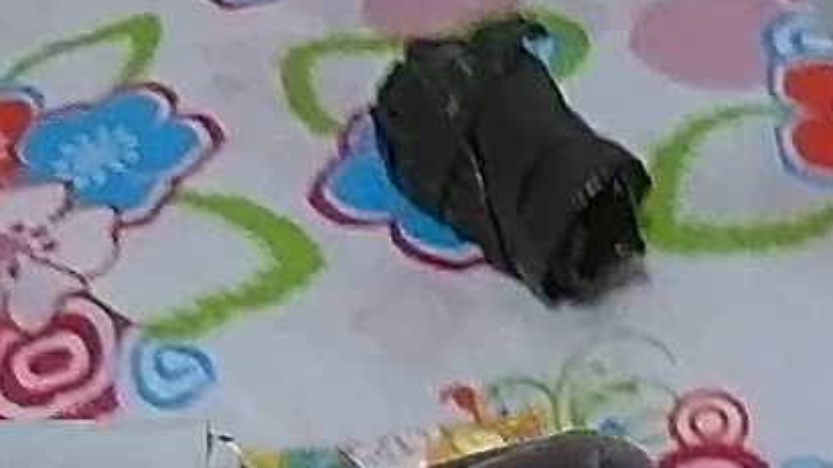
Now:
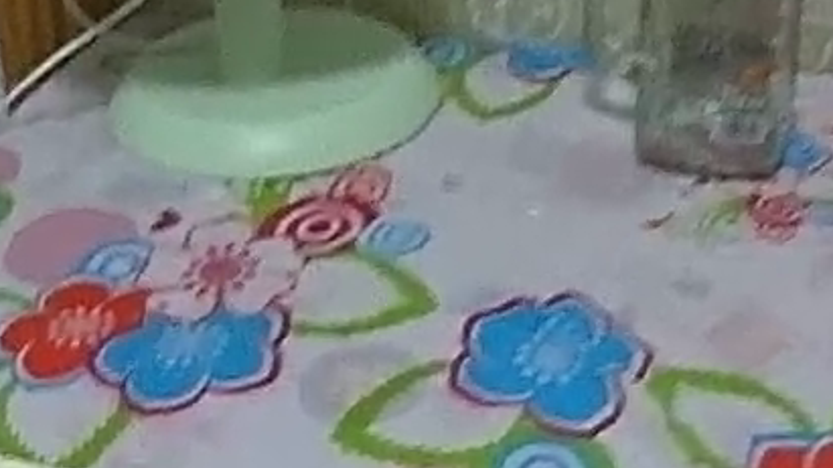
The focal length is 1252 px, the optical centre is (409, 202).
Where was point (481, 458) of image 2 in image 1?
out of view
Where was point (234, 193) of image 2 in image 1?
out of view
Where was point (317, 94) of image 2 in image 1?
out of view
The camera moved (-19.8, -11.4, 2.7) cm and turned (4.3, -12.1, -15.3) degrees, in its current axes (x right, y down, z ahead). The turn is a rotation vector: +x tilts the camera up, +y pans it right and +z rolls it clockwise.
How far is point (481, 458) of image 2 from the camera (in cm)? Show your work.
Match in image 1: out of view, so can't triangulate
Depth by eye ≈ 42.5 cm
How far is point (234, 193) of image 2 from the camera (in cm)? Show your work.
Match in image 1: out of view, so can't triangulate
Depth by eye ≈ 58.5 cm
